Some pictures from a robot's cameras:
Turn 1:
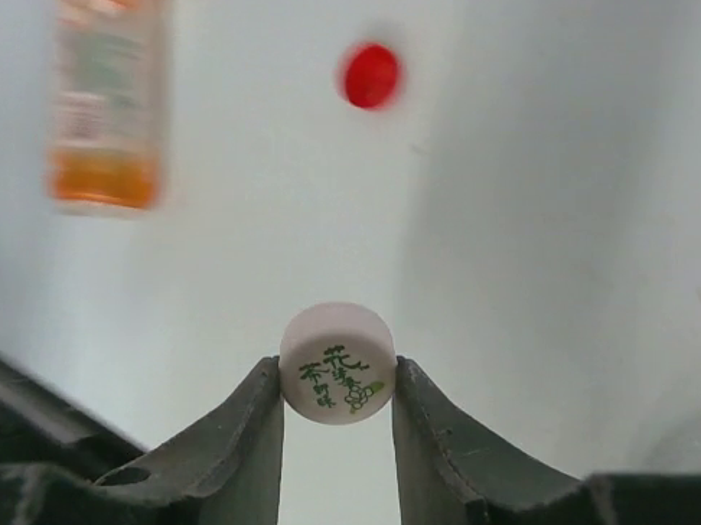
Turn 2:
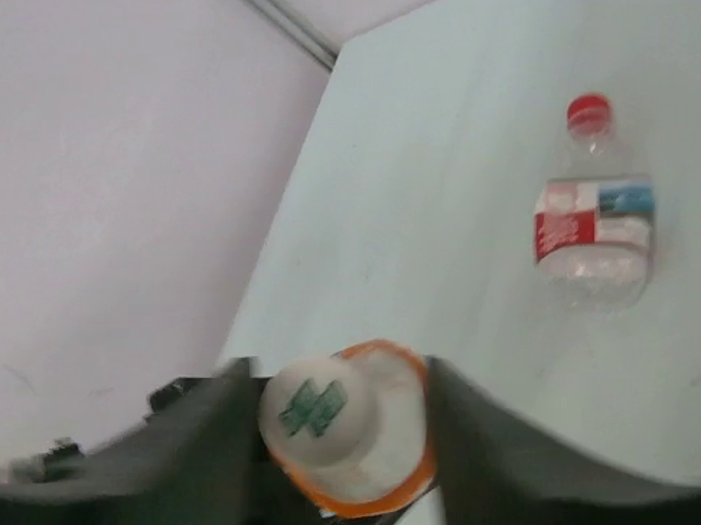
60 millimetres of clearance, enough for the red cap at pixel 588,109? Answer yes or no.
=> Yes
